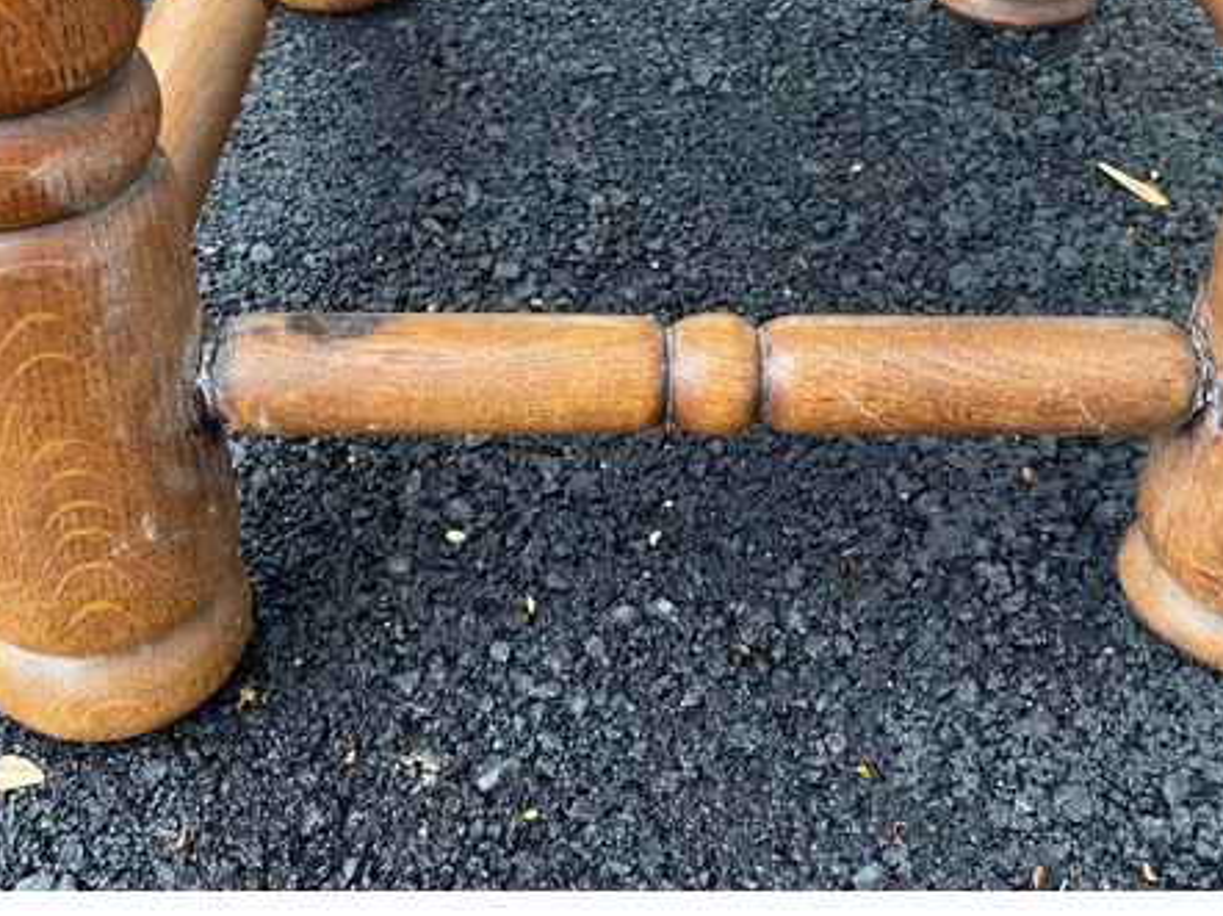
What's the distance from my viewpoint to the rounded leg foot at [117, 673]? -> 782 millimetres.
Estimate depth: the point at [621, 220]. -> 1017 millimetres.
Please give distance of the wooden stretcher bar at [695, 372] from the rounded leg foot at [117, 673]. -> 200 millimetres.
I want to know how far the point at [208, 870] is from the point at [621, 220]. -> 332 millimetres.
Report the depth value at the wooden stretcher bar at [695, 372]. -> 774 millimetres.
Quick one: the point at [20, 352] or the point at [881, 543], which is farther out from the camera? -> The point at [881, 543].
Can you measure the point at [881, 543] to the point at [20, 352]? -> 309 millimetres.
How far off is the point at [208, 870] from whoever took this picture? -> 770 millimetres.
